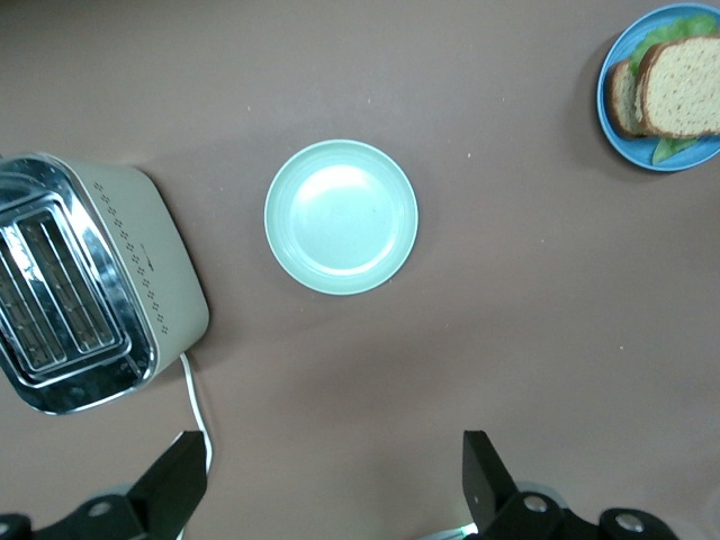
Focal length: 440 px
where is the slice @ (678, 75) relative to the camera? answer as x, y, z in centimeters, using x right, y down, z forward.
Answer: 36.2, -22.9, 49.7
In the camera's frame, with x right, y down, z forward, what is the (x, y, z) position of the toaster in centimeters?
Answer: -25.1, 2.8, 41.8
